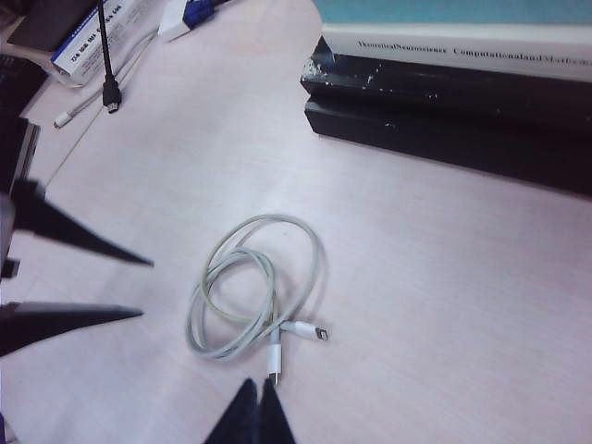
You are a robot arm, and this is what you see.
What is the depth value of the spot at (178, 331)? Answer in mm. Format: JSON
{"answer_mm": 307}
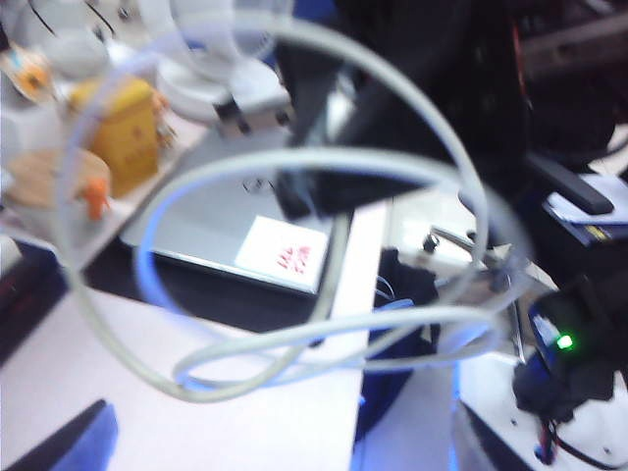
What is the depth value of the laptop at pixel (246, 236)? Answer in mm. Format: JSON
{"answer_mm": 538}
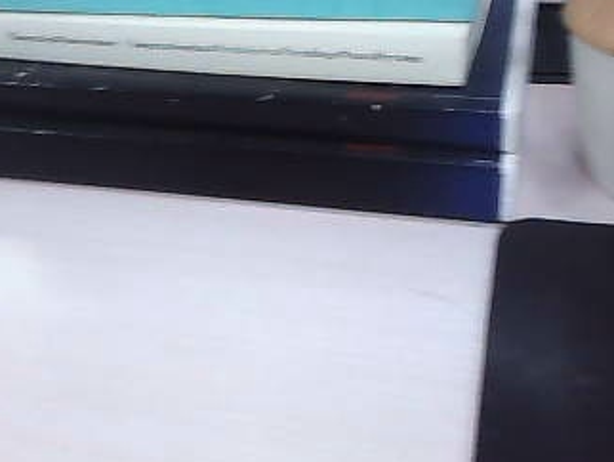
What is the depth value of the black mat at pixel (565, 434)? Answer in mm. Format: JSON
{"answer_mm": 277}
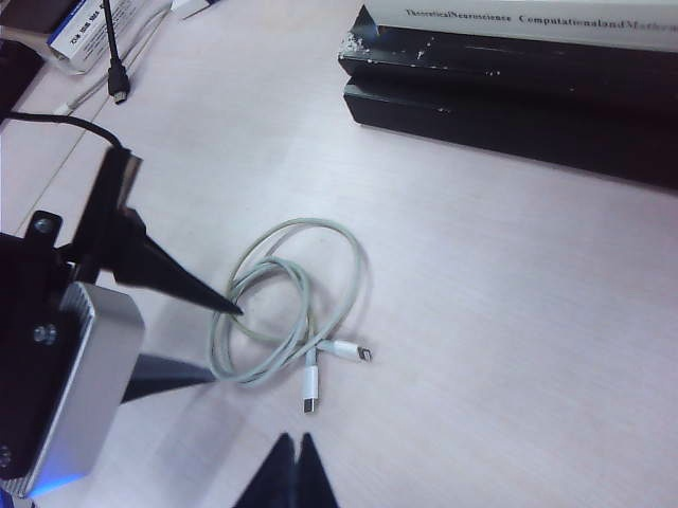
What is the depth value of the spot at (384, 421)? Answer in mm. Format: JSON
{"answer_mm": 235}
